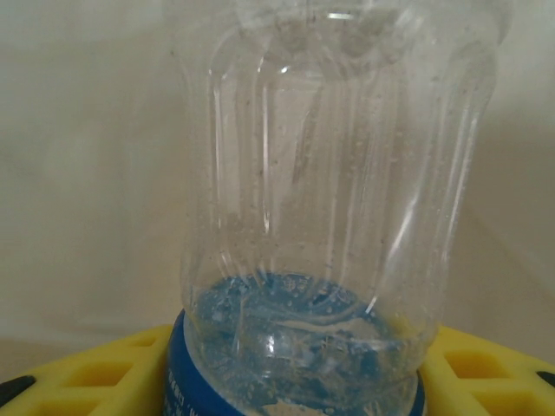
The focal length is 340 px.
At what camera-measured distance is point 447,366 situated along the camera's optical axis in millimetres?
65

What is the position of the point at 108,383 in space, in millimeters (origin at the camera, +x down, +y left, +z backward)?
(36, 35, -69)

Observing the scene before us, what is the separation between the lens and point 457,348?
0.234 ft

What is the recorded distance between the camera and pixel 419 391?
0.07 m

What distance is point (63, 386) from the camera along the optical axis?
6.3 centimetres

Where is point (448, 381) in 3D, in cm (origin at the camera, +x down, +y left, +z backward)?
(3.1, -3.1, -6.1)

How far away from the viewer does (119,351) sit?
7.4 cm

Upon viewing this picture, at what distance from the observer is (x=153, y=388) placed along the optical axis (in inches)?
2.83

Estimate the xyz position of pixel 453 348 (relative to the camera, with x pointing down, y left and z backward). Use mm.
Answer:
(30, -37, -71)

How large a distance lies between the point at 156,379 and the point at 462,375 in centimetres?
6.6

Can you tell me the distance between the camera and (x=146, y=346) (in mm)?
77

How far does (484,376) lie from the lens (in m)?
0.07

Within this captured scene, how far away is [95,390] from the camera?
0.199 feet
